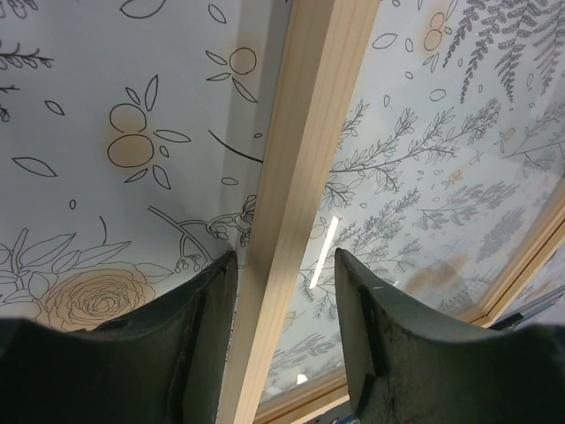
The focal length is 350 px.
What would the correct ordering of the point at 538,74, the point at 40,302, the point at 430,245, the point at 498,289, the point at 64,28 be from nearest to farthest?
the point at 64,28 < the point at 40,302 < the point at 538,74 < the point at 430,245 < the point at 498,289

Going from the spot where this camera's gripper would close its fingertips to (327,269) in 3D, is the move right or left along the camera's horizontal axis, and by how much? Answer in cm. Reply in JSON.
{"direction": "right", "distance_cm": 2.4}

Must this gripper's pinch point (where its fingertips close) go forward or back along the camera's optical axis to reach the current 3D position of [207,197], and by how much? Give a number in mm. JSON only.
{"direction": "back", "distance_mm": 24}

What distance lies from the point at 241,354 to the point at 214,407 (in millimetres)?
67

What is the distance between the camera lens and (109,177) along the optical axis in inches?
4.07

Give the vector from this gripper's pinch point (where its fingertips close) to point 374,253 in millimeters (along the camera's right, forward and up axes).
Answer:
(55, 61, -5)

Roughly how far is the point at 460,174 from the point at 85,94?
193mm

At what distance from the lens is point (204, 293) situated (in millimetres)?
96

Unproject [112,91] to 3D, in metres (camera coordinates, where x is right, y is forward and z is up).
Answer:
(-0.046, 0.090, 0.032)

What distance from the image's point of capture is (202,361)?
92 mm

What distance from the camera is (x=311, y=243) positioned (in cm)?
17.2

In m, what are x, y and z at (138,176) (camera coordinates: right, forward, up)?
(-0.047, 0.108, 0.011)

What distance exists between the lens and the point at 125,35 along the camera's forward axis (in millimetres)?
84

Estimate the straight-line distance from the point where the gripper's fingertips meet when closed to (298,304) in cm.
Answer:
6.2

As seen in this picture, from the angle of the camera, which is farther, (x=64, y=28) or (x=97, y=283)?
(x=97, y=283)

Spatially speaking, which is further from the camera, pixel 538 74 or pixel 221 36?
pixel 538 74

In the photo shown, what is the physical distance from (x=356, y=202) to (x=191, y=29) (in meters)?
0.108

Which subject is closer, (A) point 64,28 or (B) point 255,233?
(A) point 64,28

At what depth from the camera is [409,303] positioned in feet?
0.289

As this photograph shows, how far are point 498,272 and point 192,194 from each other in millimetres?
366

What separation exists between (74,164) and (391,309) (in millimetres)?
93

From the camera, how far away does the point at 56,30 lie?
0.077 meters

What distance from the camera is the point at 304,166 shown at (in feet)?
0.382

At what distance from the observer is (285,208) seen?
12.3 cm

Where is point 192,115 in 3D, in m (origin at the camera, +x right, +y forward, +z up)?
(-0.029, 0.104, 0.030)

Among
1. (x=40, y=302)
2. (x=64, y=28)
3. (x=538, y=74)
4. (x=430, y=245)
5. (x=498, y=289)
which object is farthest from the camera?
(x=498, y=289)

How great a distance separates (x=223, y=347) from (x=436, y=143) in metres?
0.137
